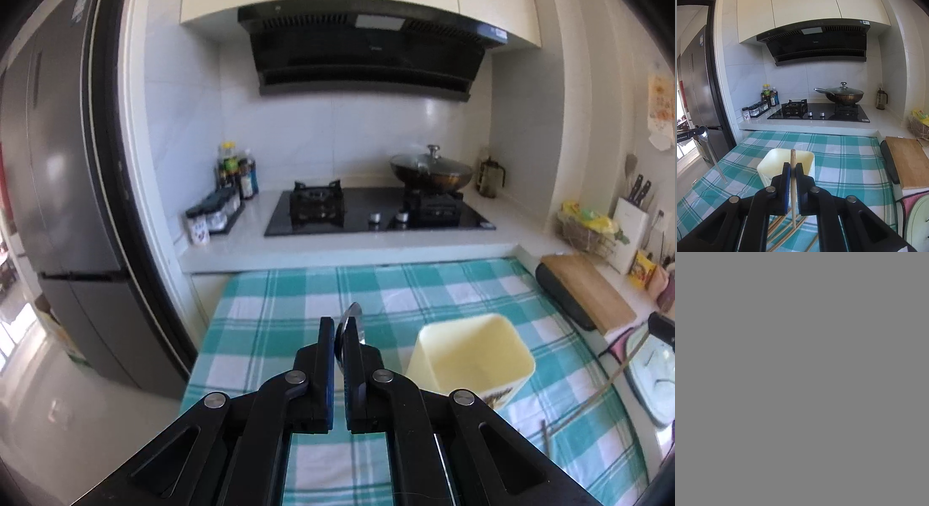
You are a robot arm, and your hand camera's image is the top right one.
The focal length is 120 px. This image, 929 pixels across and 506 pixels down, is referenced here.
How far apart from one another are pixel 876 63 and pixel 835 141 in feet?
3.008

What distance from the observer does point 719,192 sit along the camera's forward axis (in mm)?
341

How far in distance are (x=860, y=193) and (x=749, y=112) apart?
0.951 m

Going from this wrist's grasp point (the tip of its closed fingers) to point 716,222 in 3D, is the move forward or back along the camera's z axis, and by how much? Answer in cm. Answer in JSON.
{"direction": "back", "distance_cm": 9.2}

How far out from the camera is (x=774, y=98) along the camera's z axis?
1215 millimetres

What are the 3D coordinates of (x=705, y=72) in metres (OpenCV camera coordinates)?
(-0.811, -0.481, 0.686)

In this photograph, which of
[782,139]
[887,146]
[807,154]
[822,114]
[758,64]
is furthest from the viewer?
[758,64]

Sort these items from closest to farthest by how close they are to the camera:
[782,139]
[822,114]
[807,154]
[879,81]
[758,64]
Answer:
[807,154] → [782,139] → [822,114] → [879,81] → [758,64]

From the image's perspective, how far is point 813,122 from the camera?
754 mm

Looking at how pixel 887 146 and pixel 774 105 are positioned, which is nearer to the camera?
pixel 887 146

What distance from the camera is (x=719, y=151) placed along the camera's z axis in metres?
1.089

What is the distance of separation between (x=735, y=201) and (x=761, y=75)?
1.320 meters

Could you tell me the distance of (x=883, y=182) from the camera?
0.336m

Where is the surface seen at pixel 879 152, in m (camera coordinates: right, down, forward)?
(0.385, 0.124, 0.491)

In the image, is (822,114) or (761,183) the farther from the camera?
(822,114)

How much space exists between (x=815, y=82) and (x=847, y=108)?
0.479 metres

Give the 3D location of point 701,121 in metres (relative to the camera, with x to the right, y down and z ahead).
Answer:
(-1.164, -0.073, 1.004)

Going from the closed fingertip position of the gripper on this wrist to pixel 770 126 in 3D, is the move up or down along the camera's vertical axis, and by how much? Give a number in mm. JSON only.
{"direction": "up", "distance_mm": 46}

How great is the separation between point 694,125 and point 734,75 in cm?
105.4

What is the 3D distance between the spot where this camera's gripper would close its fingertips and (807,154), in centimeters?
26.0

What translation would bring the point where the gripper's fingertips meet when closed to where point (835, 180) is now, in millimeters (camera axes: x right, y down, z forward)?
(137, 156, 275)

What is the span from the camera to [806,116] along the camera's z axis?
2.827 ft

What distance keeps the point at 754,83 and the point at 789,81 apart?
14.61 inches

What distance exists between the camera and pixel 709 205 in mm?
276

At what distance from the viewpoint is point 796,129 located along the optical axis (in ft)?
2.457

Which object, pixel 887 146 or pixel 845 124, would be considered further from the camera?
pixel 845 124

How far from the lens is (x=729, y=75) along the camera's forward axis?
74.3 centimetres
